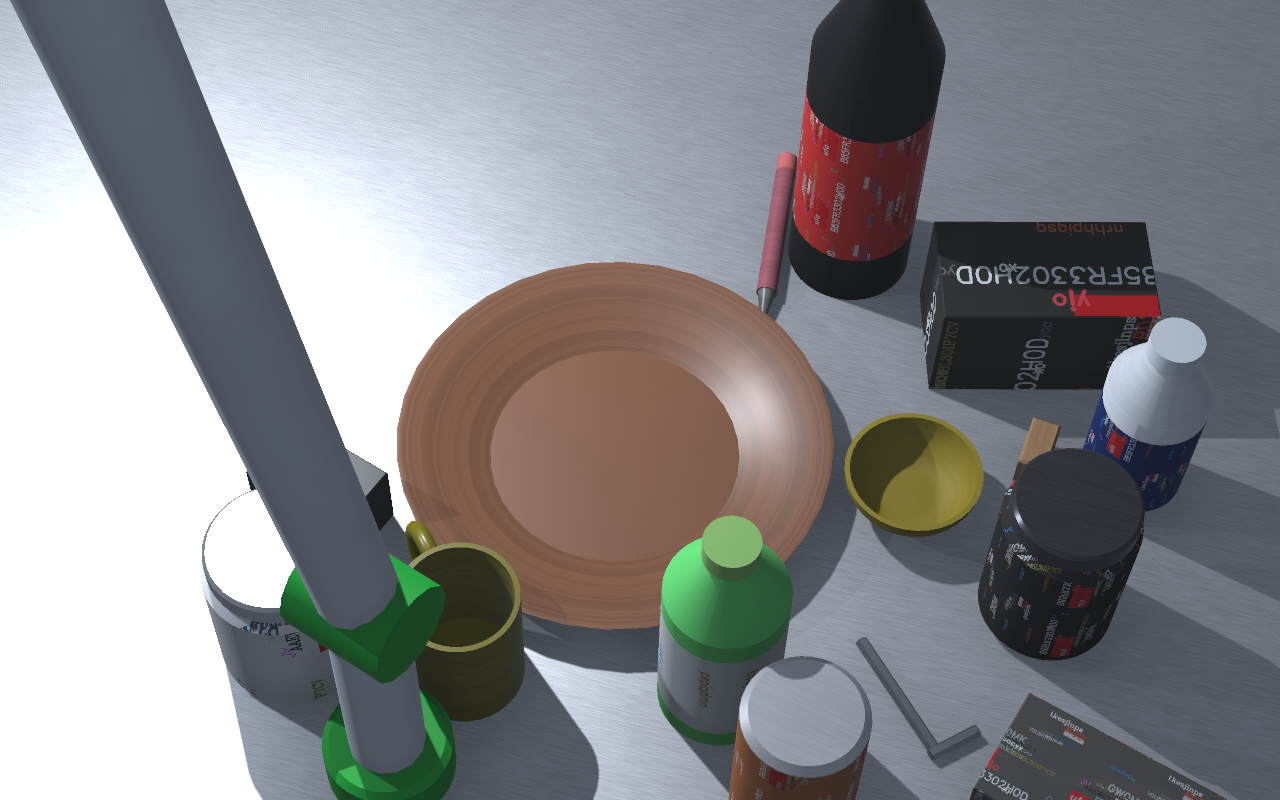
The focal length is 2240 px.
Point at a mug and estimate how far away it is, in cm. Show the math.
Position in the image: (467, 622)
Edges: (461, 542), (475, 719)
Span in the image = √((475 - 461)² + (719 - 542)²) = 178 px
Real span ≈ 10.0 cm
Distance from the camera = focal length × real span / span in the image = 2240 × 10.0 / 178 = 125.8 cm
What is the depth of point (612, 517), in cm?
130.4
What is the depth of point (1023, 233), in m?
1.335
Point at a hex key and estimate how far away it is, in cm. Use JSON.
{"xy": [910, 711], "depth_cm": 123.5}
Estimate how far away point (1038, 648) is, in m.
1.245
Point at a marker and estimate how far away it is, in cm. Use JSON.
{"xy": [776, 230], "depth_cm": 141.3}
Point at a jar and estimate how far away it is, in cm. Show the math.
Position in the image: (1061, 553)
Edges: (995, 528), (1126, 579)
Span in the image = √((1126 - 995)² + (579 - 528)²) = 141 px
Real span ≈ 7.4 cm
Distance from the camera = focal length × real span / span in the image = 2240 × 7.4 / 141 = 117.6 cm
